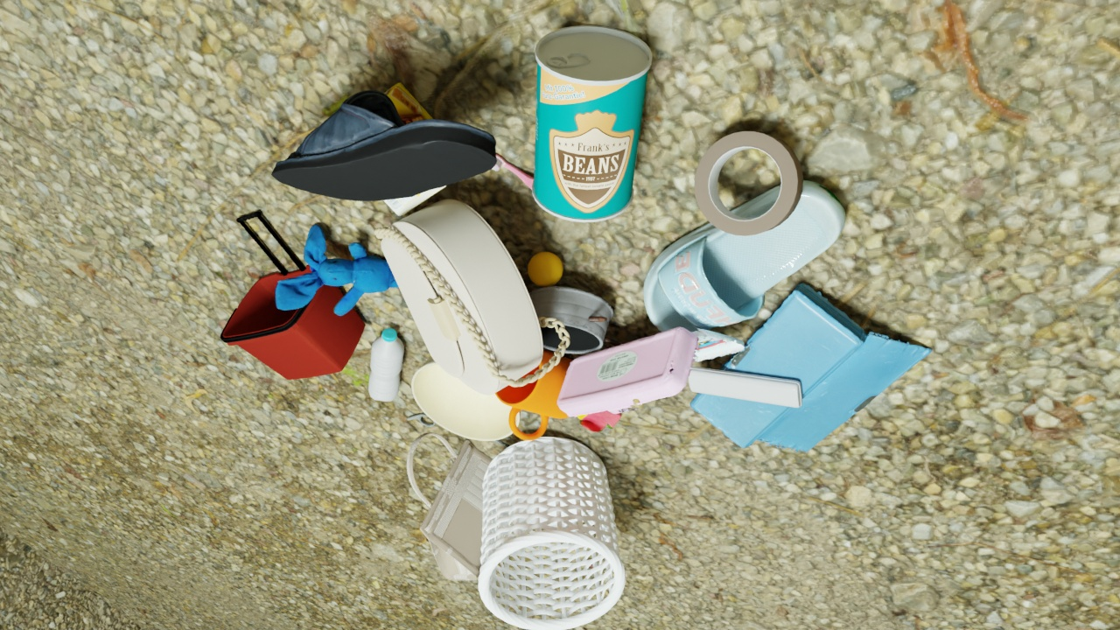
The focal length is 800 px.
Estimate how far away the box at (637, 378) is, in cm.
90.3
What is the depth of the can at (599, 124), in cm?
73.2
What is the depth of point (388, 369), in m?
1.100
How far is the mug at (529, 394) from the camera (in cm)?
98.7
